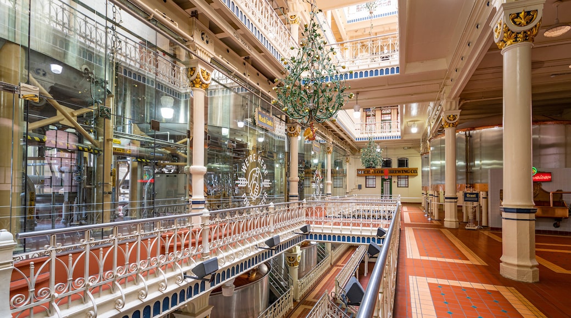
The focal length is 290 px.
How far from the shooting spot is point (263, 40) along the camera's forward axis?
738 centimetres

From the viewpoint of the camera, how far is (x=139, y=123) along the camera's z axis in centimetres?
549

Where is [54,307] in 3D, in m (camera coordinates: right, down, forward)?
(-2.12, 1.37, 2.67)

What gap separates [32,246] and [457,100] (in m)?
11.2

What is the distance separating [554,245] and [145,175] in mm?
9493

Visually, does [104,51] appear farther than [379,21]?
No

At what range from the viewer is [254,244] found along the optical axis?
20.0ft

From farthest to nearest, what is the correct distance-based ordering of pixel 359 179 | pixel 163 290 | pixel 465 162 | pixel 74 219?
1. pixel 359 179
2. pixel 465 162
3. pixel 74 219
4. pixel 163 290

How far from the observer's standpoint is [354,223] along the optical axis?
33.8 feet

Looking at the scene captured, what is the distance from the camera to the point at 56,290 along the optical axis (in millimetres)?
2932

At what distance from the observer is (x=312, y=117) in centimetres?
519

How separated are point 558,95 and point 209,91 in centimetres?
1226

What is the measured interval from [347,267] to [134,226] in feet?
36.2

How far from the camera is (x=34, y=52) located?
394 centimetres

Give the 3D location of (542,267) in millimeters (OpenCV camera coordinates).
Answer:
(4417, 1871, 4996)

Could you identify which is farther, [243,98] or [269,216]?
[243,98]

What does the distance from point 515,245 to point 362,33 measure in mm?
17234

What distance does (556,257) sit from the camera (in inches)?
226

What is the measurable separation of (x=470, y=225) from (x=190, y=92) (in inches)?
386

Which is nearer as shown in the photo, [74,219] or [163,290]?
[163,290]

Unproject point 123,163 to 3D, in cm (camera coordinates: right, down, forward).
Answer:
(-284, 8, 511)

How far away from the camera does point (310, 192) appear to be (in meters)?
14.4

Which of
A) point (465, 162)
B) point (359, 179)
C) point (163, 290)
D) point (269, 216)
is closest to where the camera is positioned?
point (163, 290)
